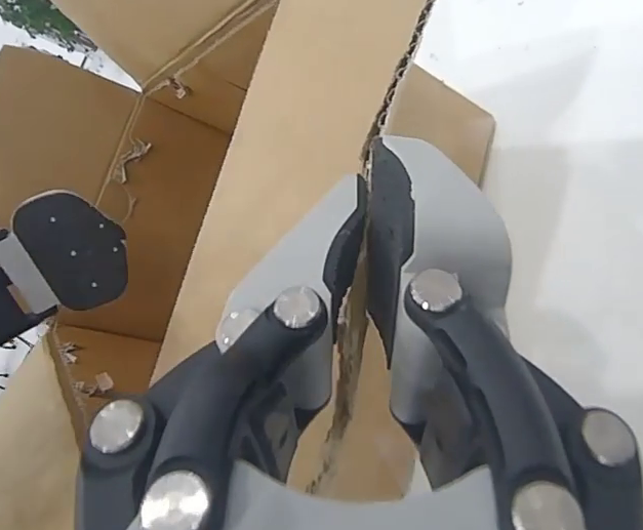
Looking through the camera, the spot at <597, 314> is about 222 millimetres away.
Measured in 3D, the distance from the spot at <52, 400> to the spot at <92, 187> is 196 millimetres.
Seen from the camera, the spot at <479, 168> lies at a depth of 292 millimetres.
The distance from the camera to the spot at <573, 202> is 243 millimetres.
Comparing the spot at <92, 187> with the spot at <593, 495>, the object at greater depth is the spot at <92, 187>.
